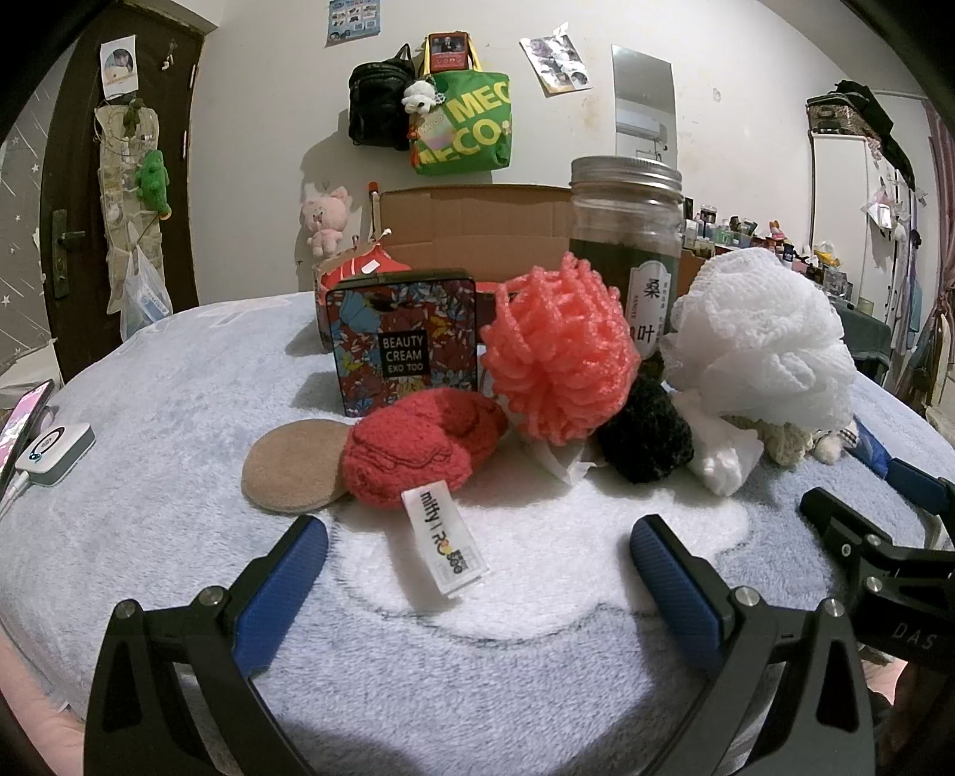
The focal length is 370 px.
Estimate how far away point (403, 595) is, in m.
0.09
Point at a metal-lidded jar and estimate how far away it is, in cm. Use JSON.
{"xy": [627, 238], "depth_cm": 13.6}
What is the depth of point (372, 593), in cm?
9.0
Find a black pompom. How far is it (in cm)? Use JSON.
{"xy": [647, 430], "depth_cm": 11.8}
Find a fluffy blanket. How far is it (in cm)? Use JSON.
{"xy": [178, 382], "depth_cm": 21.5}
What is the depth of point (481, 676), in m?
0.07
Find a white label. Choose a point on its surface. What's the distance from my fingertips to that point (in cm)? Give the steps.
Where the fingertips would meet: pixel (477, 509), depth ≈ 13.1 cm
White label: pixel (444, 540), depth ≈ 8.8 cm
Ahead = object depth - fingertip depth = 8.8 - 13.1 = -4.3 cm
Right of the fingertips ≈ -0.8 cm
Down from the fingertips ≈ -0.3 cm
Straight-line distance = √(ahead² + right² + down²) = √((-4.3)² + (-0.8)² + (-0.3)²) = 4.4 cm
